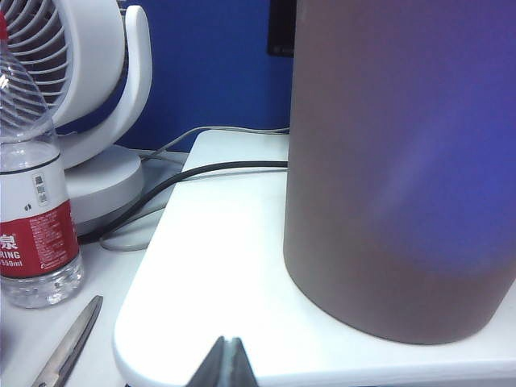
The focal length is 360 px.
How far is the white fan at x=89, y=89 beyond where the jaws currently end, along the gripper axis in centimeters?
Roughly 28.7 cm.
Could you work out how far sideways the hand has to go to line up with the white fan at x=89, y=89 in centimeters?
Probably 16.0 cm to the left.
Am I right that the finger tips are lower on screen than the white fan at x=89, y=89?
Yes.
